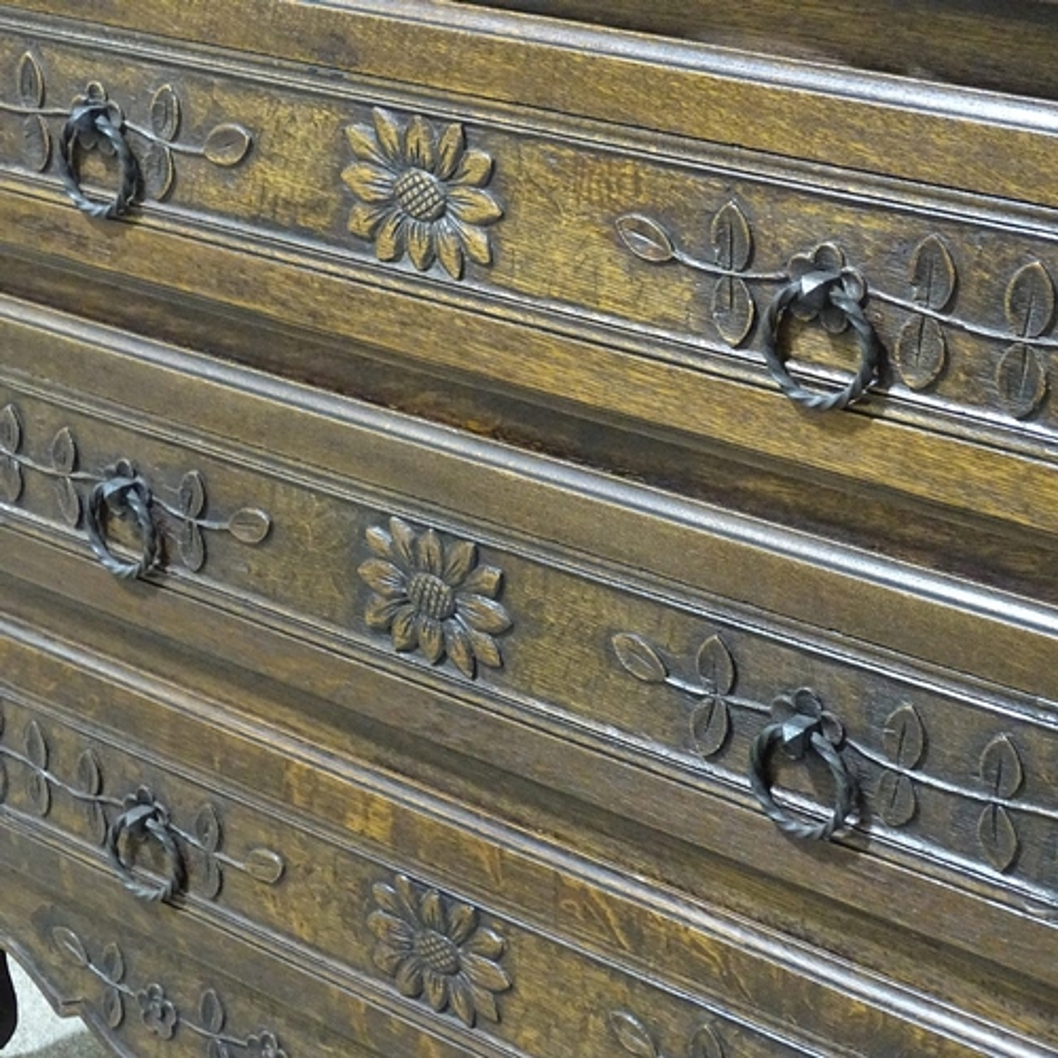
1. I'd like to know the distance between the iron ring pull handle at (798, 748) and the circular metal ring at (853, 320). Tell me briefly.
Best guess: 0.22 metres.
2. Not the length, the width: how wide is the circular metal ring at (853, 320)? Tell me briefly.
That'd be about 0.06 metres.
3. What's the real length of the iron ring pull handle at (798, 748), longest dimension? Tell me briefly.
I'd guess 0.07 metres.
